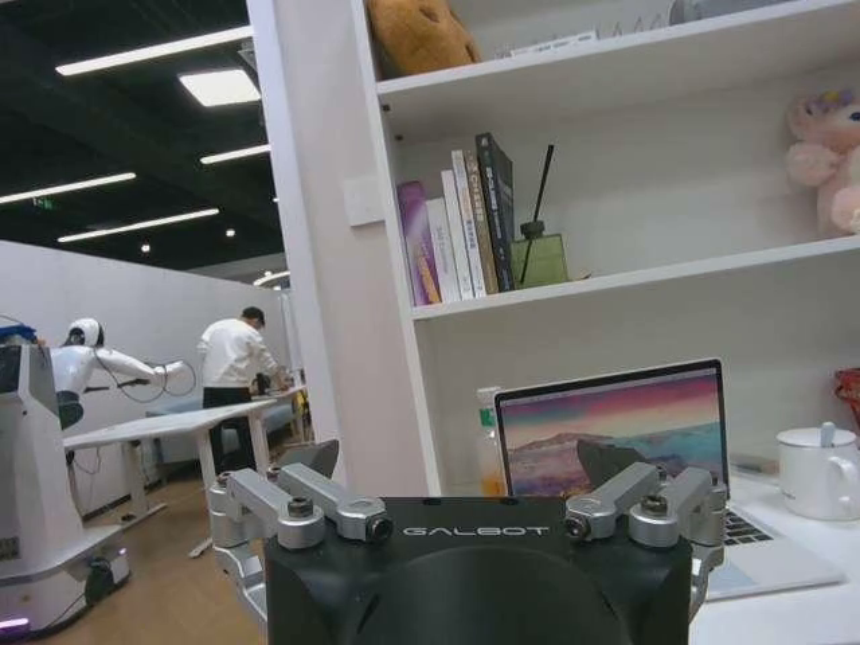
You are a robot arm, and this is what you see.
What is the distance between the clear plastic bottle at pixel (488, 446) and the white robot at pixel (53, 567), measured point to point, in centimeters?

245.6 centimetres

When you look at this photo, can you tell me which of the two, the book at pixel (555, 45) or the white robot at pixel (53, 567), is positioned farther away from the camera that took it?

The white robot

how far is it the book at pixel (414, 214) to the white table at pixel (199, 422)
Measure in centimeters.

285.6 centimetres

